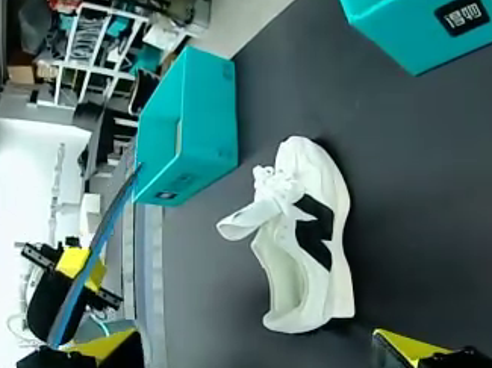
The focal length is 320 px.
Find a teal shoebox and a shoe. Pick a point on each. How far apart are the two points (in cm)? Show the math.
Teal shoebox: pixel (189, 118), depth ≈ 63.1 cm
Shoe: pixel (297, 217), depth ≈ 41.1 cm
Difference across the image ≈ 28.4 cm
Depth difference = 63.1 - 41.1 = 22.0 cm
Straight-line distance = √(difference across the image² + depth difference²) = √(28.4² + 22.0²) = 35.9 cm
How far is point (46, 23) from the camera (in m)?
2.273
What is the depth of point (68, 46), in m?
2.830
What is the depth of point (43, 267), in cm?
30.7
